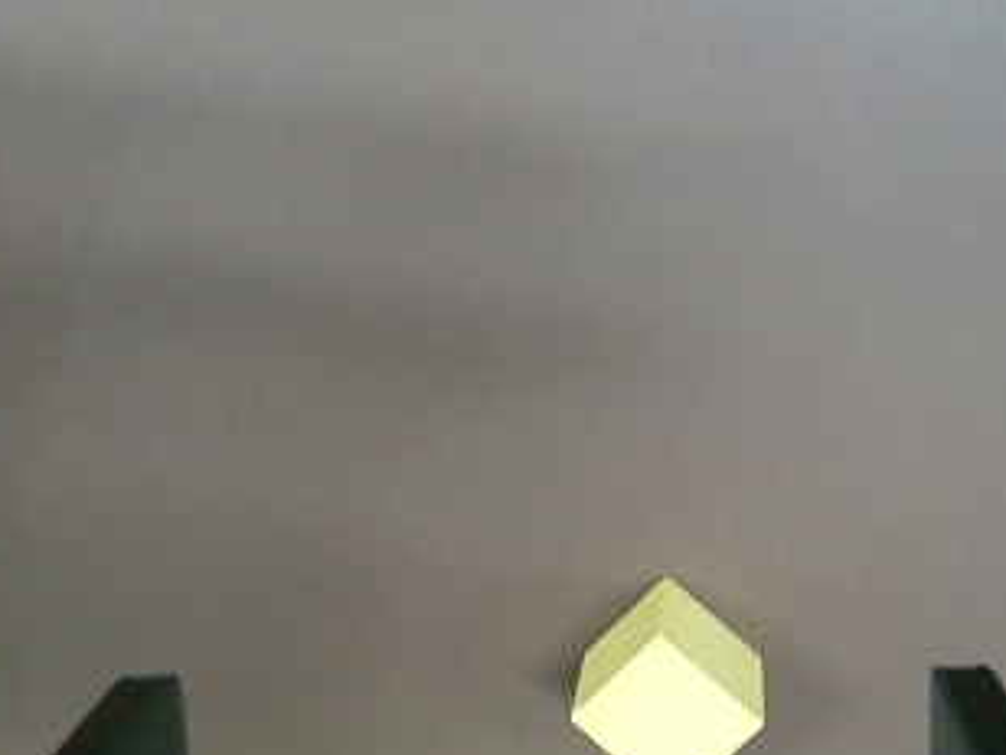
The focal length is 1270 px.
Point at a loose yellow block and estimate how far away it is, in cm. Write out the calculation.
Position in the image: (671, 691)
Edge pixels: (608, 754), (730, 631)
Apparent size = sqrt((730 - 608)^2 + (754 - 631)^2) = 173 px
Actual size: about 7.9 cm
Distance from the camera = focal length * actual size / apparent size = 1270 * 7.9 / 173 = 58.0 cm
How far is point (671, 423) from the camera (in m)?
0.59
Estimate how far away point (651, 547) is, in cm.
60.7
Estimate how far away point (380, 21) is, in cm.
56.6
